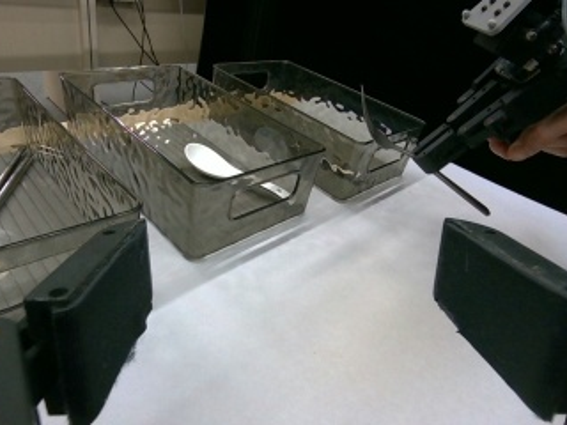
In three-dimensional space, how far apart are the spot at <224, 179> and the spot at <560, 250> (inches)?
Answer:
16.5 in
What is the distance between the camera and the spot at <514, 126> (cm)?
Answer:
30.9 cm
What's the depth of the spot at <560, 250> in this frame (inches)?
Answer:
18.4 in
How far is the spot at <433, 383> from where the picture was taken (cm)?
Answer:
27.4 cm
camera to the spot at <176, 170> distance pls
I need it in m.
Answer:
0.288 m
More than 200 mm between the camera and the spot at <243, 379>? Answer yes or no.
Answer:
Yes
